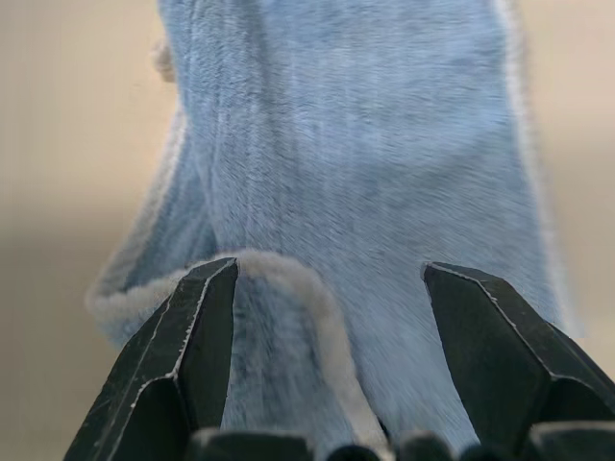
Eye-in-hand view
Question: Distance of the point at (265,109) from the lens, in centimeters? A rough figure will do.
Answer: 14

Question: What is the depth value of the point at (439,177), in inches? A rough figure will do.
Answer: 6

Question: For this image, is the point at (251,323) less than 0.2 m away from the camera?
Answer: Yes

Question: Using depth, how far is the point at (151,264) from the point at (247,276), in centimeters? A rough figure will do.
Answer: 4

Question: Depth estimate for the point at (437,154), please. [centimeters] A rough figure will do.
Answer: 15

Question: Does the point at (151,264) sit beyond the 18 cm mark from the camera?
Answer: No

